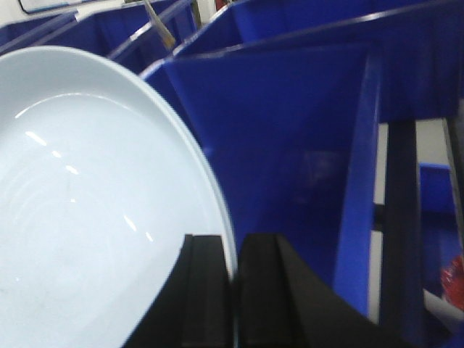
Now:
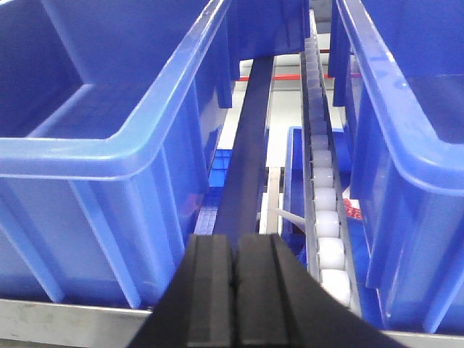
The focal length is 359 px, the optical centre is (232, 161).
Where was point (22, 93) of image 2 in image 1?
hidden
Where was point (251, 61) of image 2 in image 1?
[386, 123]
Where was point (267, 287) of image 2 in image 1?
on the gripper
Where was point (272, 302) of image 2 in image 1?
on the gripper
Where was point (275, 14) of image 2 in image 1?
[422, 78]
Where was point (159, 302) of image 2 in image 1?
on the gripper
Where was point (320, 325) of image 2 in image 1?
on the gripper
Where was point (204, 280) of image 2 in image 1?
on the gripper
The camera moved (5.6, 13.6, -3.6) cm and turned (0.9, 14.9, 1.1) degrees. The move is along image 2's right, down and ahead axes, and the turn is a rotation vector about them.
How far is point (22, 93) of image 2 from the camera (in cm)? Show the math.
In image 1: hidden, so can't triangulate
Estimated depth ≈ 55.2 cm
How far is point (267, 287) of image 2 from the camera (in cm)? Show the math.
In image 1: it moves with the camera, so can't triangulate
Estimated depth ≈ 8.9 cm
